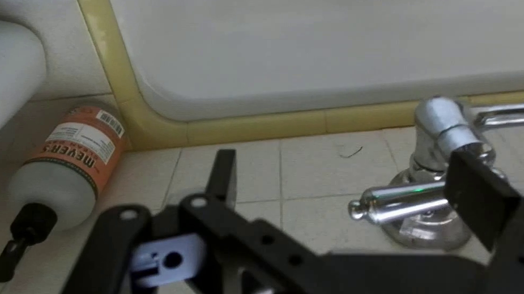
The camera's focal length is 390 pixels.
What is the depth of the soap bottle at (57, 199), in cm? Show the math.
Actual size ≈ 6.5 cm
Opposite edges: (20, 167), (82, 221)
Size in pixels = sqrt((82 - 20)^2 + (221 - 167)^2) = 82 px
Depth = focal length * actual size / size in pixels = 390 * 6.5 / 82 = 30.9 cm
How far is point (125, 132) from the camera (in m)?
0.406
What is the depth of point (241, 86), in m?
0.422
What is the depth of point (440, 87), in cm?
41.7
